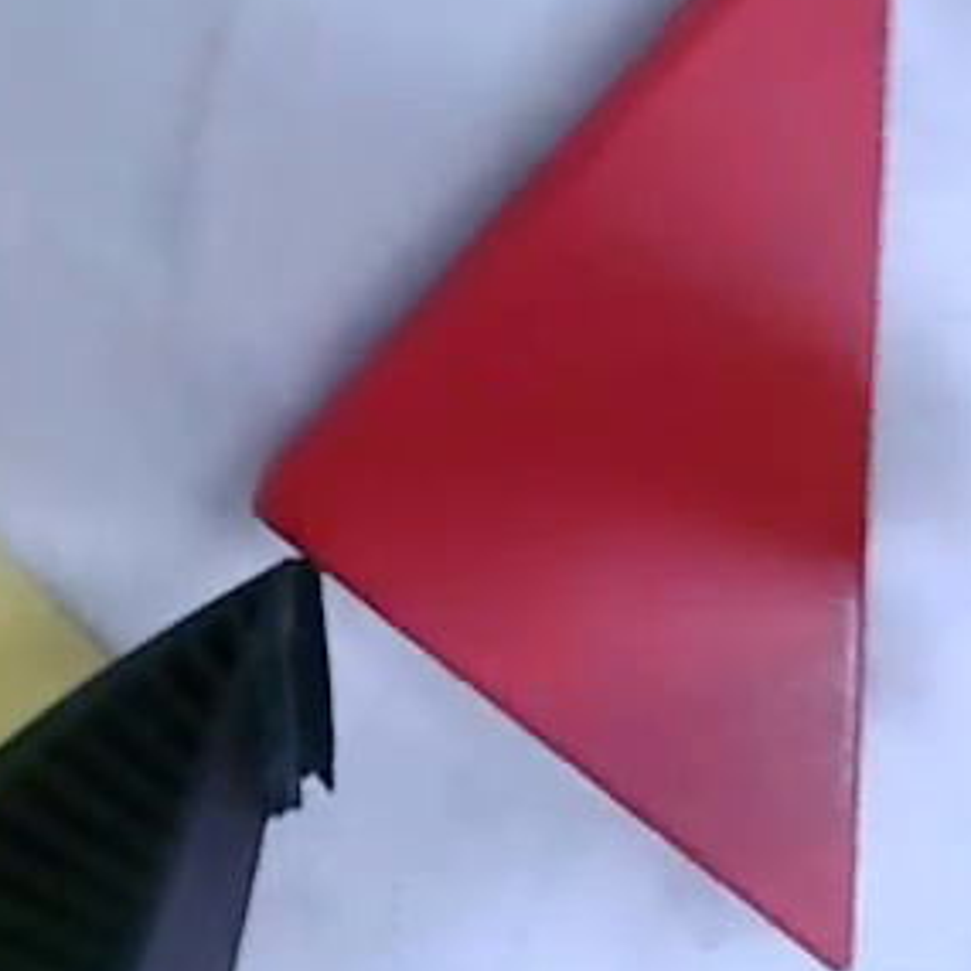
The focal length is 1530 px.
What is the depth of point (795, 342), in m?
0.117
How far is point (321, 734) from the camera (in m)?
0.122
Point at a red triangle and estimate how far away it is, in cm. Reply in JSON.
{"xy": [591, 475], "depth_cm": 12.0}
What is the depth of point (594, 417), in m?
0.118
